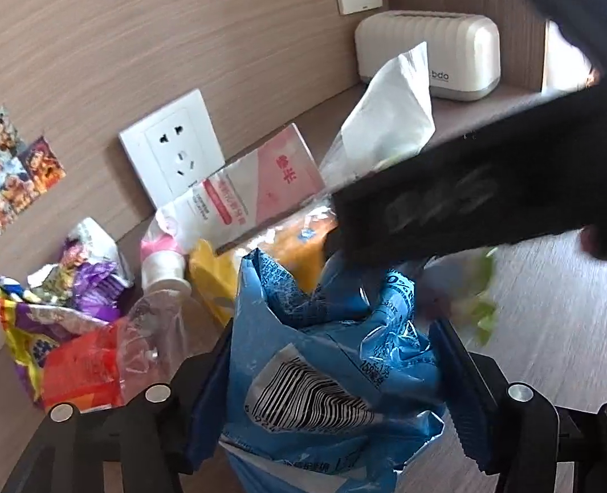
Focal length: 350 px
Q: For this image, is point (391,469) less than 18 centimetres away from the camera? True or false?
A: True
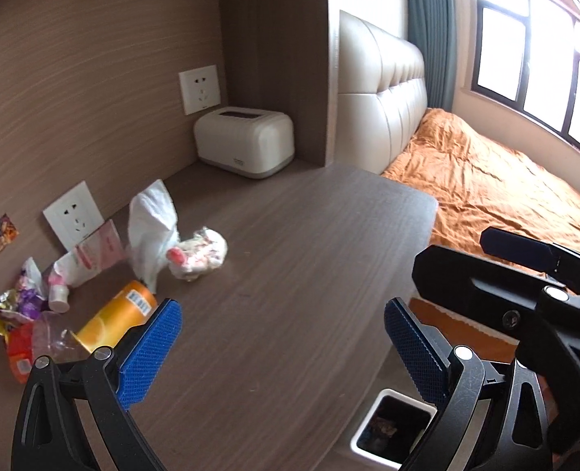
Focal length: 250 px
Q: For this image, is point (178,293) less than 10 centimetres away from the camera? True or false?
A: False
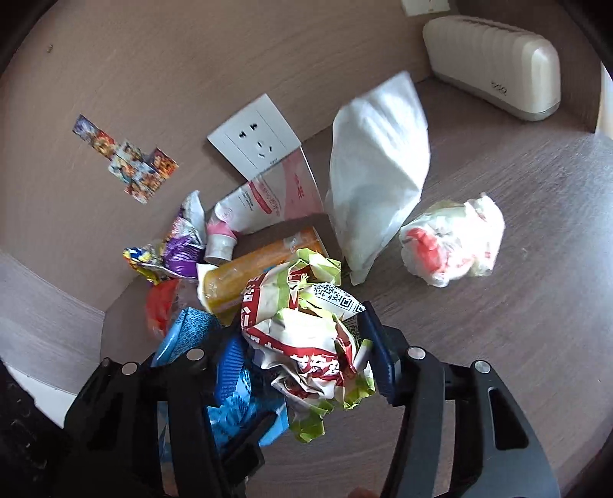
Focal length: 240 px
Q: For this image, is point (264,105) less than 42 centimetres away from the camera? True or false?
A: True
